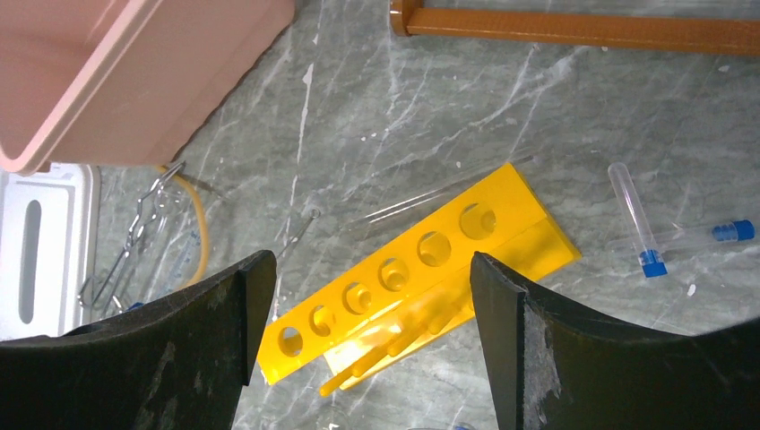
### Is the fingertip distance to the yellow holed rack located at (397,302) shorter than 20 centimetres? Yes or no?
yes

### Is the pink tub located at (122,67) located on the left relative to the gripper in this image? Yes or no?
yes

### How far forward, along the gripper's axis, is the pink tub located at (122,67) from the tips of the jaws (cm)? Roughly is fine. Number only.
20

